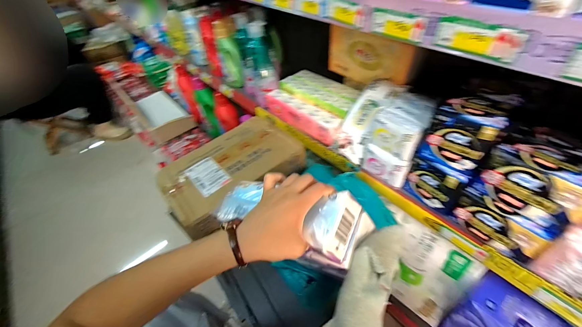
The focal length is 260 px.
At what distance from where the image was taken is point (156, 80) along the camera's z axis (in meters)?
1.91

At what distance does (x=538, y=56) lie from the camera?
0.29m

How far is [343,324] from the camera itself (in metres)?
0.34

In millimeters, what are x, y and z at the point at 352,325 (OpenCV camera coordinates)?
(80, 212, 337)

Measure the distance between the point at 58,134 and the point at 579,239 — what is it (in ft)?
8.83

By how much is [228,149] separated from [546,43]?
0.66m

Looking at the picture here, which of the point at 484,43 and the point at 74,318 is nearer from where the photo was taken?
the point at 74,318

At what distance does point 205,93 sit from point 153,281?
1.19 metres

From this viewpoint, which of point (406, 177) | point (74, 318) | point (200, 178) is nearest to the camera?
point (74, 318)

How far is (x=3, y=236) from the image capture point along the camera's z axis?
1.20 metres

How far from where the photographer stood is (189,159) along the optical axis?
2.421 feet

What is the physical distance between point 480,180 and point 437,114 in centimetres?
14.4

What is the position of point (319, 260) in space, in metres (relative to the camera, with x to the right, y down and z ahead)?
(0.044, 0.148, 0.391)

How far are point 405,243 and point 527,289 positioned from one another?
26.5 centimetres

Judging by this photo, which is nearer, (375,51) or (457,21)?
(457,21)

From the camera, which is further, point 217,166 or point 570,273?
point 217,166

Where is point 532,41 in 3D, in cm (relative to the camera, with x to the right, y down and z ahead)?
(27.2, -13.8, 29.1)

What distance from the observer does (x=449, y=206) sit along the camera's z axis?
0.53m

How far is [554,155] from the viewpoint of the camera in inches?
16.23

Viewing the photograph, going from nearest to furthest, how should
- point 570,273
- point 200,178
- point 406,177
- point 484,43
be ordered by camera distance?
point 484,43 < point 570,273 < point 406,177 < point 200,178

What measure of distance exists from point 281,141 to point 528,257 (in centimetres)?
57.4

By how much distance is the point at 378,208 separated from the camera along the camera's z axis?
60.2 centimetres

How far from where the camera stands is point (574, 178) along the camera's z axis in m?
0.37
